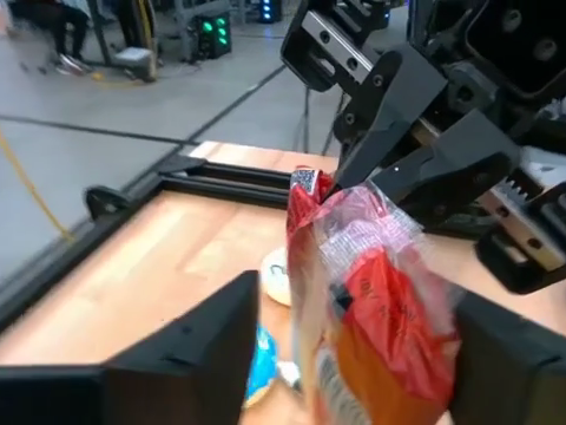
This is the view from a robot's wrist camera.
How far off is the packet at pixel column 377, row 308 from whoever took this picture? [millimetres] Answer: 84 millimetres
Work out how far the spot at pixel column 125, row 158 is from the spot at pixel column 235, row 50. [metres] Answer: 3.050 metres
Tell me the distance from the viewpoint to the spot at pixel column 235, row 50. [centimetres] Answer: 508.7 centimetres
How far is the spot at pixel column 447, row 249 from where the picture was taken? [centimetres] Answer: 46.8 centimetres
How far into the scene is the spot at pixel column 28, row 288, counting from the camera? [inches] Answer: 16.5 inches
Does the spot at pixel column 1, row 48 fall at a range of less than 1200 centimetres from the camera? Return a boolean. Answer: True
